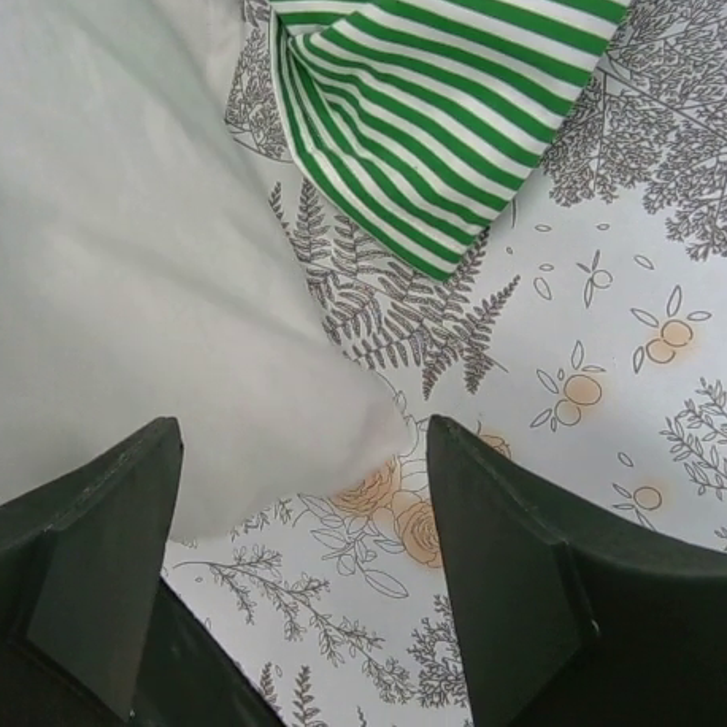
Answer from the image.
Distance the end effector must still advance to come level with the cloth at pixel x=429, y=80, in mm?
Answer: 141 millimeters
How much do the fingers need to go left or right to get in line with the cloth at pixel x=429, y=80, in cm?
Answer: Right by 4.5 centimeters
